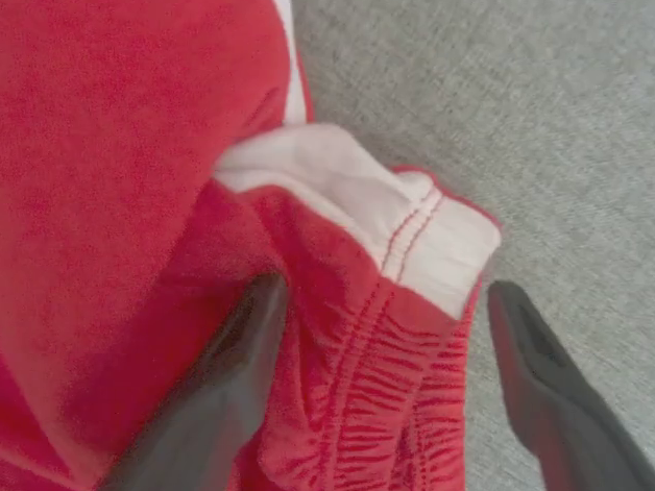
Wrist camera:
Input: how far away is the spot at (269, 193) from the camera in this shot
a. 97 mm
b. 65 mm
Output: a.
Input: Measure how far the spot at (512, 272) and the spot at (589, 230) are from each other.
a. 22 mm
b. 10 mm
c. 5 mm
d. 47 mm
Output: a.
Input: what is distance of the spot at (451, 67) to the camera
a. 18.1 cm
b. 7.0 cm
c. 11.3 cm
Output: c.
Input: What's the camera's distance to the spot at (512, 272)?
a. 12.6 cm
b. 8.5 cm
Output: a.
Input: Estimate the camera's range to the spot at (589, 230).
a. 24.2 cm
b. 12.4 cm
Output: b.
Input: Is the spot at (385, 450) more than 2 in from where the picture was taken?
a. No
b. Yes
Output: b.
